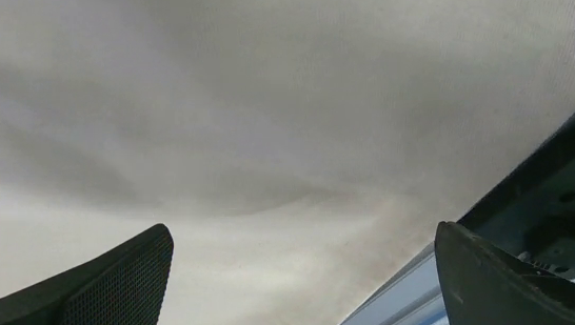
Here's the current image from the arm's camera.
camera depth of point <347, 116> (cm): 14.3
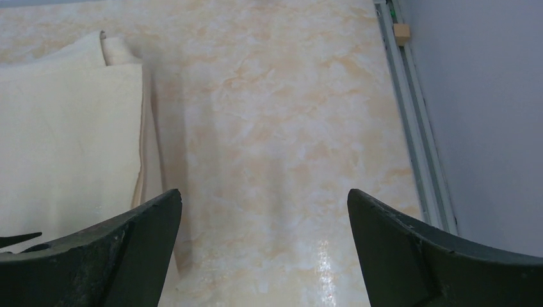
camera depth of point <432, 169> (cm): 41.2
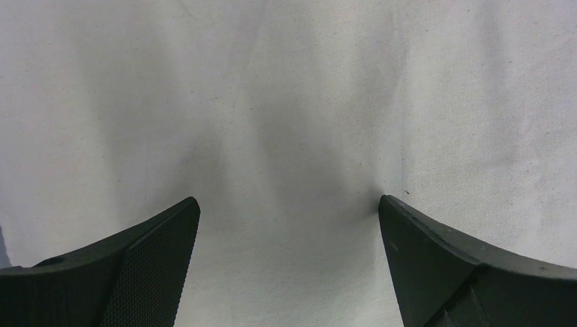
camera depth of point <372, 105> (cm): 15.0
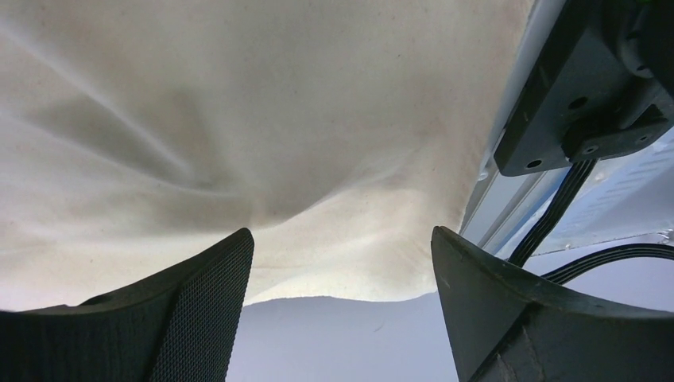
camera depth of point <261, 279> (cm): 24.4
